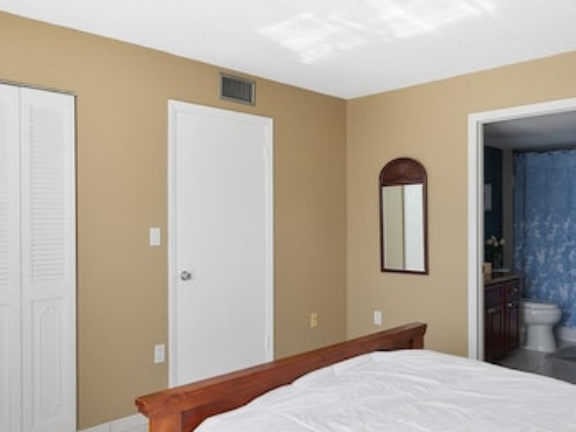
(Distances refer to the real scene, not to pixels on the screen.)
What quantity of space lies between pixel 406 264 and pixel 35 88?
9.74 ft

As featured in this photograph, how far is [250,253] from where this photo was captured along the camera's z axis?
403 centimetres

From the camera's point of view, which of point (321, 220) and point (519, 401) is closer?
point (519, 401)

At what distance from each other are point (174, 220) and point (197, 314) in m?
0.68

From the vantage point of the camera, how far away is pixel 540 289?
586 cm

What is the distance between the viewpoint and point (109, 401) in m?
3.25

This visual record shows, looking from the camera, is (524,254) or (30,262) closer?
(30,262)

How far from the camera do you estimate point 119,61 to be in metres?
3.31

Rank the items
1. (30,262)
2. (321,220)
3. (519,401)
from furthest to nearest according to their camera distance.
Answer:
(321,220) > (30,262) > (519,401)

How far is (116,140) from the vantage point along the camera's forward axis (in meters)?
3.29

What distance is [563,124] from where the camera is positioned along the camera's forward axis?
191 inches

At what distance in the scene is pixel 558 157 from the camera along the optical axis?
583cm

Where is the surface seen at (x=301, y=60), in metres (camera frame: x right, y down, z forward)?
(0.09, -1.07, 3.66)

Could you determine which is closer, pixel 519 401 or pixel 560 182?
pixel 519 401

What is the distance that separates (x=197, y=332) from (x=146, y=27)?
2.01m

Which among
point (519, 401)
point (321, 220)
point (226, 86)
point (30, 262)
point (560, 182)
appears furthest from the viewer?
point (560, 182)

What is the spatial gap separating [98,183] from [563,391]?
265 cm

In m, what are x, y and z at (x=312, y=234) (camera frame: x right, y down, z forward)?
(0.21, 0.16, 4.50)

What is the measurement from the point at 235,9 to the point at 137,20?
59cm

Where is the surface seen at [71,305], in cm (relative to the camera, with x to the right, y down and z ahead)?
(-125, 52, 308)

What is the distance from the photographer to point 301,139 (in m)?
4.41

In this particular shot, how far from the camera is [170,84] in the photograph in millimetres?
3558

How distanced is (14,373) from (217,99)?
216cm
